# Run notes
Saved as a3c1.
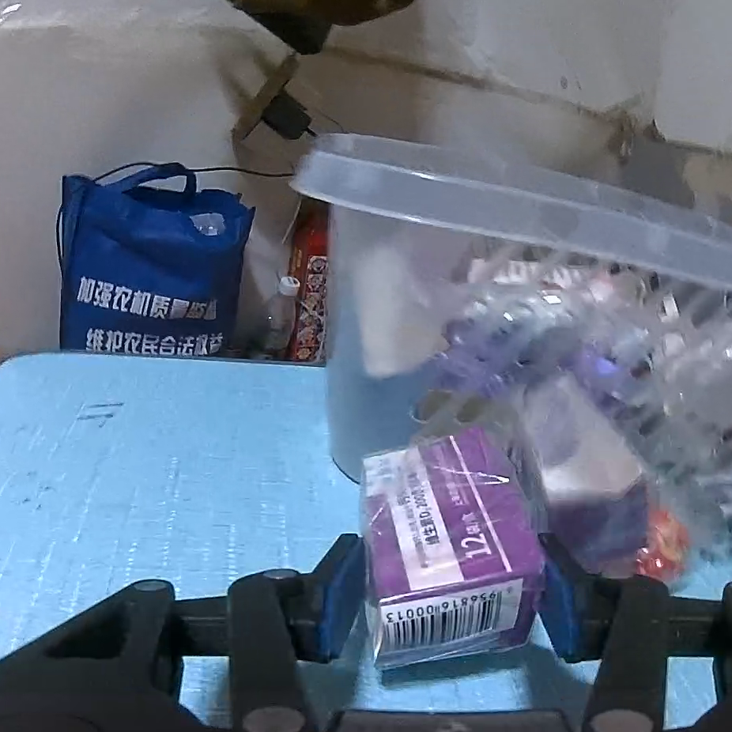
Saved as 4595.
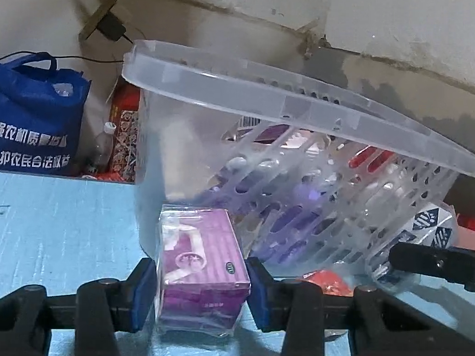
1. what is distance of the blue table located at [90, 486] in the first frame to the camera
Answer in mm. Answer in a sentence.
The blue table located at [90, 486] in the first frame appears at a camera distance of 204mm.
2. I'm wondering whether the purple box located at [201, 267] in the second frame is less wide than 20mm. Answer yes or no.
no
